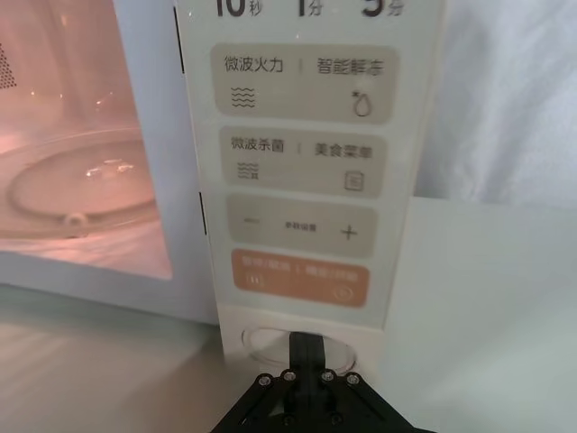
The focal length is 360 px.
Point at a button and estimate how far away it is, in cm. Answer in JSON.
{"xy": [341, 230], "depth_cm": 13.5}
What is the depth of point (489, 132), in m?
0.435
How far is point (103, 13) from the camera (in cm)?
41.9
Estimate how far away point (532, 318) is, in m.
0.250
